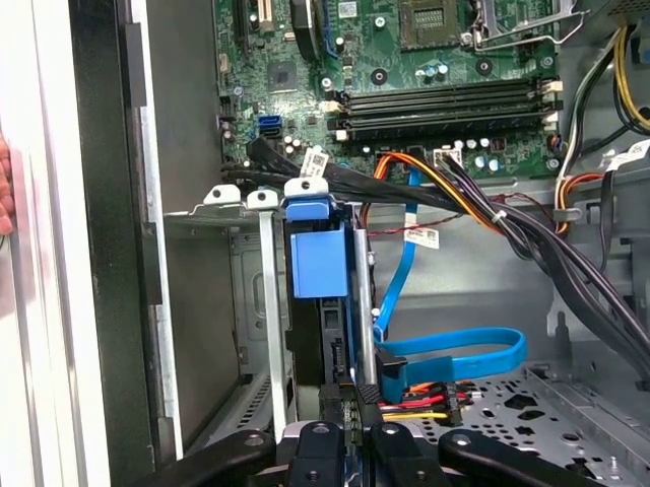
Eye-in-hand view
Order the metal drive cage at (236,198) and point (625,160) by distance to the camera: which is closest? Format: JSON
=> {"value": "metal drive cage at (236,198)"}
For the log: distance between the metal drive cage at (236,198) and the disk at (317,262)? Give it in millimeters. Format: JSON
=> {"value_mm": 41}
How far does the camera sit from the disk at (317,262)? Give it in millimeters. Format: JSON
=> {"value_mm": 160}
i need the depth for point (645,361)
Give it in millimeters. Format: JSON
=> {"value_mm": 178}
Guess how far point (26,374) is from the lens. Give it in millimeters. Format: JSON
=> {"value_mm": 345}
Camera distance of point (312,112)? Give it in millimeters. Format: JSON
=> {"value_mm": 298}
For point (616,473) and point (38,290), whose distance to the camera is larger? Format: JSON
=> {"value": "point (38,290)"}
Could you estimate how far point (425,341) is from the camera? Give it in millimeters. Format: JSON
=> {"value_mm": 201}
